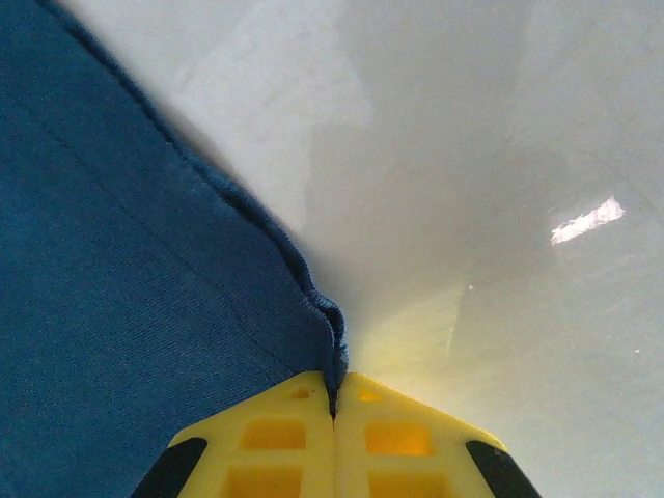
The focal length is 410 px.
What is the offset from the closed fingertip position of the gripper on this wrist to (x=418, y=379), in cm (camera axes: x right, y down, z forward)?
(2.0, -0.3, 0.3)

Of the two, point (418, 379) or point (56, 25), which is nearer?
point (56, 25)

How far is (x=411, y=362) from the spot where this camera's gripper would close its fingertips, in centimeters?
1.9

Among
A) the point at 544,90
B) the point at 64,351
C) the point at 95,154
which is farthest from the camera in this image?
the point at 64,351

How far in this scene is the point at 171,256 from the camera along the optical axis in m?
0.09

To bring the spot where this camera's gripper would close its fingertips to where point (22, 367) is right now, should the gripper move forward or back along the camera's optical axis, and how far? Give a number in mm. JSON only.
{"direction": "forward", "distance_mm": 24}

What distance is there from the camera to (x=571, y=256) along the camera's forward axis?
0.248 feet

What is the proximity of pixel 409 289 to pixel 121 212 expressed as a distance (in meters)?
0.07

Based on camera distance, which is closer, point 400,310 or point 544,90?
point 544,90

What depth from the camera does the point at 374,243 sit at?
0.271 feet

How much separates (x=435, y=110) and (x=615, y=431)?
3.30 inches

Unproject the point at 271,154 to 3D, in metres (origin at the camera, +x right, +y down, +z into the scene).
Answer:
(-0.011, -0.018, 0.078)

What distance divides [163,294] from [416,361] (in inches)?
2.44

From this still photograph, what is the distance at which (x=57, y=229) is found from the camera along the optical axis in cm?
9.5

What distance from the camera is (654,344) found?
0.263 ft

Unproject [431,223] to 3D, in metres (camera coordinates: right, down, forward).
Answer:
(0.019, -0.005, 0.078)

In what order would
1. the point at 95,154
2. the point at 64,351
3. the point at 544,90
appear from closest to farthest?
the point at 544,90 → the point at 95,154 → the point at 64,351

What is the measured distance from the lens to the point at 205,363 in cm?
10.3

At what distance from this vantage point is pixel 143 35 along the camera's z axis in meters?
0.07

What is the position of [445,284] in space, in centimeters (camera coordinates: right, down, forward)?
(2.4, 0.7, 8.4)

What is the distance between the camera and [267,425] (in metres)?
0.07

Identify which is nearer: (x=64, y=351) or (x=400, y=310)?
(x=400, y=310)

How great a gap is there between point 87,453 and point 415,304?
0.12 meters

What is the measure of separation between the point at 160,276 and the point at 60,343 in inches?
1.70

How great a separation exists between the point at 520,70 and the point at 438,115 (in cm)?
1.4

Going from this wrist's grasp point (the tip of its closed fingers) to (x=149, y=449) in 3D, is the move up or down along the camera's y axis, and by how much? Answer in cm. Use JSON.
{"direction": "down", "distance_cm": 2.7}

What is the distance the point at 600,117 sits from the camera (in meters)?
0.06
